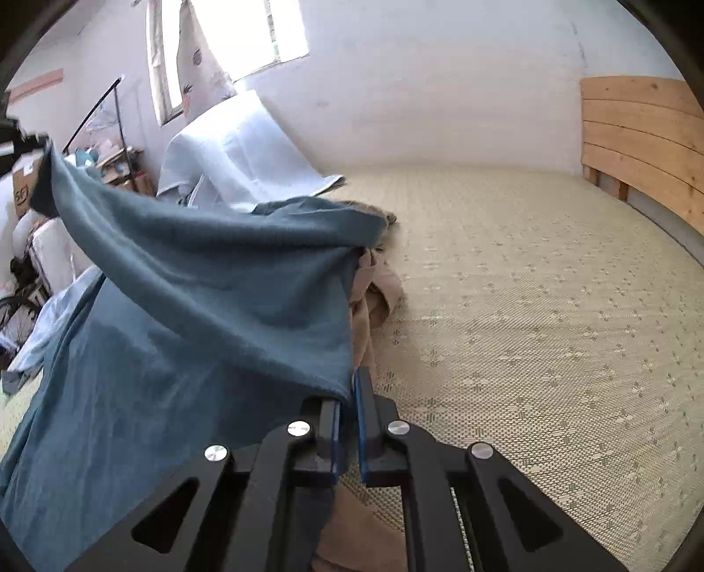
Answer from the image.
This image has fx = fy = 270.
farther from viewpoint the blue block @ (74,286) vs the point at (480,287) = Blue block not visible.
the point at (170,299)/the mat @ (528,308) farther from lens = mat @ (528,308)
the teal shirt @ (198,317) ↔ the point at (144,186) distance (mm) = 1683
